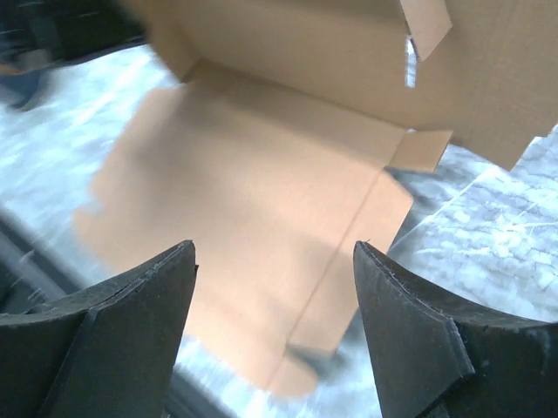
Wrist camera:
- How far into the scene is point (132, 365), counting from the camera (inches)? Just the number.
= 3.5
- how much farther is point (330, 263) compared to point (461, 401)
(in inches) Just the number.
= 6.4
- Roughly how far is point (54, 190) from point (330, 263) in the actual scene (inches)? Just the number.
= 11.3
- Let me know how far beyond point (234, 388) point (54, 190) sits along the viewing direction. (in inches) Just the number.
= 3.4
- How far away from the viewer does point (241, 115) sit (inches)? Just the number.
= 10.9
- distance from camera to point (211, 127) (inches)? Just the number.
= 11.2
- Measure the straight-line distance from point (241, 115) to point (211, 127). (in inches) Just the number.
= 1.1
